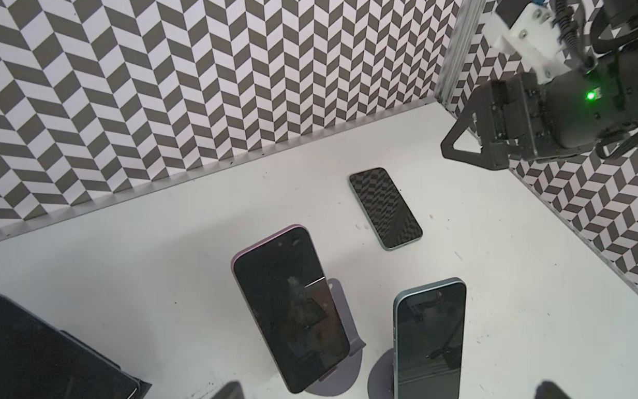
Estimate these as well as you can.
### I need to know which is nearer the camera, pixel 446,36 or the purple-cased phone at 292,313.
The purple-cased phone at 292,313.

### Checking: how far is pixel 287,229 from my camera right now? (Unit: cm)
Approx. 31.9 cm.

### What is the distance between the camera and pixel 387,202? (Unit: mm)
Approx. 561 mm.

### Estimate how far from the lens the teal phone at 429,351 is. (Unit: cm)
Approx. 31.4 cm.

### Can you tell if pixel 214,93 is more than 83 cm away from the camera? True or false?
False.

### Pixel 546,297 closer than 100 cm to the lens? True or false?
True.

